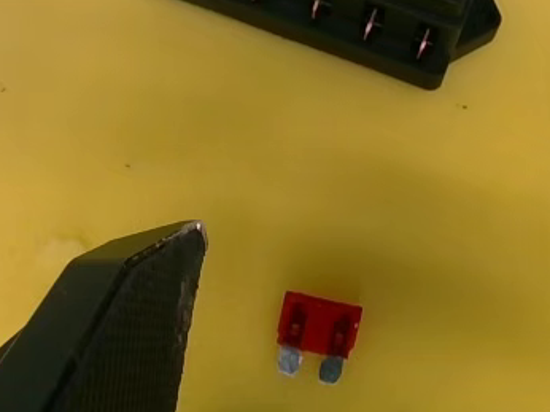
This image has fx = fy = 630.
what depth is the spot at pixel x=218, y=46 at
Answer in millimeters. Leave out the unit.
175
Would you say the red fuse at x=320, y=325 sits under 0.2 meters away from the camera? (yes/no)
yes
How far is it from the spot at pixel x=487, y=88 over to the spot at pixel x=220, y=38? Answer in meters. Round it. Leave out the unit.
0.08
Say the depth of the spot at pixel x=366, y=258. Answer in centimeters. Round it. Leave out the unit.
15
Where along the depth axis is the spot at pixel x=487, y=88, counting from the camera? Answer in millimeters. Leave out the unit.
168
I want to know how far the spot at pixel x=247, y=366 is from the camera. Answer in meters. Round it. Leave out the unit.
0.14
